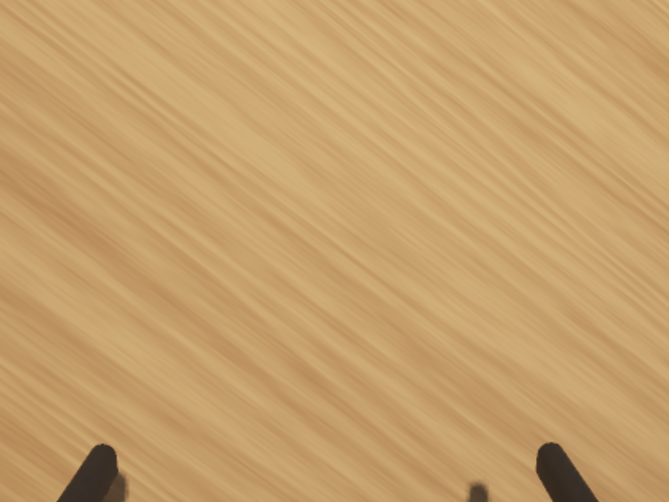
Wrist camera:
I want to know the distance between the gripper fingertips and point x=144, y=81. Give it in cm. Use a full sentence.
Distance from the claw tips to point x=144, y=81 is estimated at 12.0 centimeters.
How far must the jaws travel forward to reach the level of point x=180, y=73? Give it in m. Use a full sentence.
Only counting the approach direction, point x=180, y=73 is forward of the fingertip plane by 0.063 meters.
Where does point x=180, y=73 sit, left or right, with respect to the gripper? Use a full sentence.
Relative to the end effector, point x=180, y=73 falls on the left.
